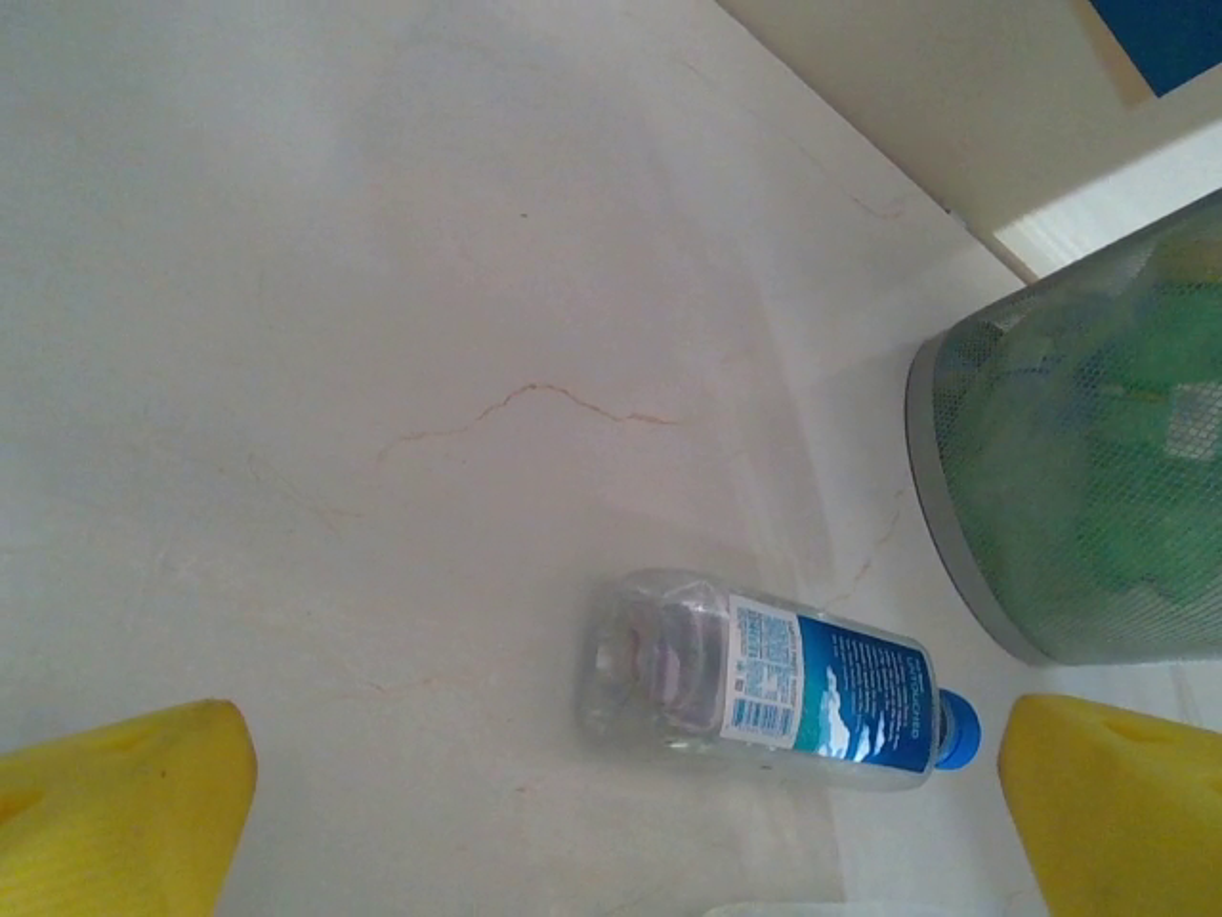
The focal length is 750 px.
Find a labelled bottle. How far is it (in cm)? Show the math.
Position in the image: (707, 667)
Opposite edges: (771, 769), (802, 606)
Apparent span = sqrt((802 - 771)^2 + (769 - 606)^2) = 166 px
Real span ≈ 5.0 cm
Distance = focal length * real span / apparent span = 750 * 5.0 / 166 = 22.6 cm
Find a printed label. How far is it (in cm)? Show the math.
Position in the image: (825, 688)
Opposite edges: (818, 753), (841, 627)
Apparent span = sqrt((841 - 818)^2 + (753 - 627)^2) = 128 px
Real span ≈ 4.0 cm
Distance = focal length * real span / apparent span = 750 * 4.0 / 128 = 23.4 cm
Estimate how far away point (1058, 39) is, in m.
0.468
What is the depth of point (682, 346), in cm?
31.8
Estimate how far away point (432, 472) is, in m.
0.229
